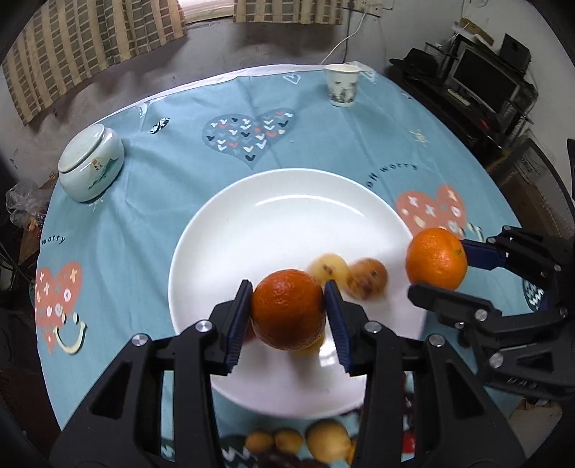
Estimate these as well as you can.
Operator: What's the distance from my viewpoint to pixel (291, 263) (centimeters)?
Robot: 22.5
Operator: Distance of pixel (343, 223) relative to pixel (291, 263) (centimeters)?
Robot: 7.7
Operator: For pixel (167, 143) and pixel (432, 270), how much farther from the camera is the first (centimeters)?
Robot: 21.2
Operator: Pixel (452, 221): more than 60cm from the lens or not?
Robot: No.
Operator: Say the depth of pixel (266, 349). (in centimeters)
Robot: 18.2
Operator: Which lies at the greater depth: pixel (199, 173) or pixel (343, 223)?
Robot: pixel (199, 173)
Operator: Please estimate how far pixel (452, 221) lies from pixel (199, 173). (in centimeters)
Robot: 38.1
